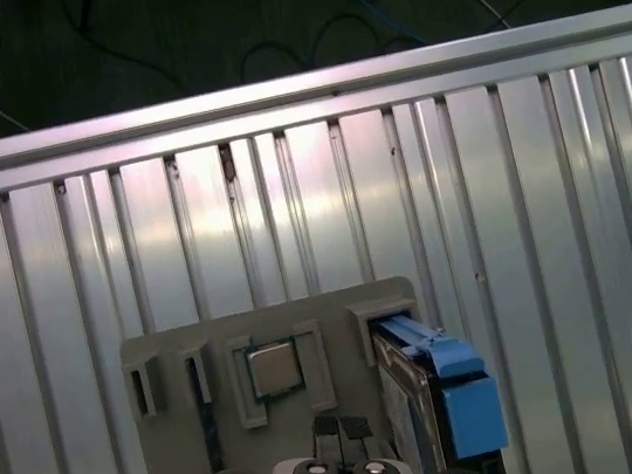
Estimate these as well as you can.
Camera distance of the holder located at (172, 363)? Answer in a sentence. The distance between the lens and the holder located at (172, 363) is 0.312m.
Find the distance between the processor chip located at (277, 370) and the camera. Answer in a sentence. From where the picture was taken, the processor chip located at (277, 370) is about 0.307m away.
Which lies at the greater depth: the surface at (304, 277) or the disk located at (452, 385)? Answer in a sentence. Between the disk located at (452, 385) and the surface at (304, 277), the one that lies farther from the camera is the surface at (304, 277).
How far back from the lens is the surface at (445, 211)? Answer in a sentence. Along the camera's viewing axis, the surface at (445, 211) is 0.338m out.
What's the camera's distance to the surface at (119, 296)? Answer in a sentence. The camera is separated from the surface at (119, 296) by 0.322m.
Next, the distance between the holder located at (172, 363) and the processor chip located at (277, 370). Answer in a sentence. The holder located at (172, 363) and the processor chip located at (277, 370) are 0.073m apart.
